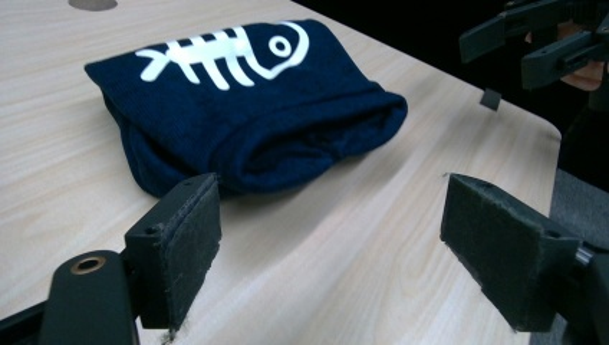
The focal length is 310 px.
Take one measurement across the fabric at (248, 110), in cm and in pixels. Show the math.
Physical size ≈ 19.6 cm
Endpoints: (122, 138), (376, 82)
Apparent size = sqrt((376 - 122)^2 + (138 - 82)^2) = 260 px
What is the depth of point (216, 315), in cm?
15.7
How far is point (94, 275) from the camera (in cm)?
5.8
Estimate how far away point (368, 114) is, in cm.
23.7
